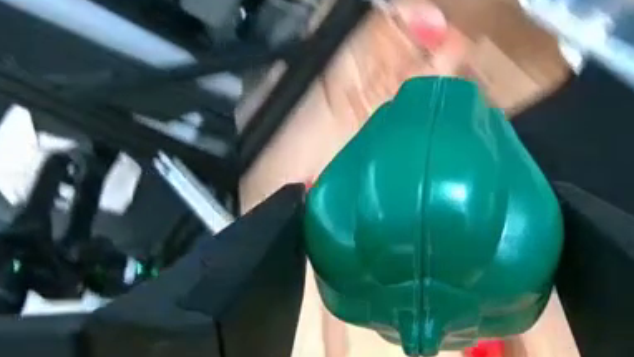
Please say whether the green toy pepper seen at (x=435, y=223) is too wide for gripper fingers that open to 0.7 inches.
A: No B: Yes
B
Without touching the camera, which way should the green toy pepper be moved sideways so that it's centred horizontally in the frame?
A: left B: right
A
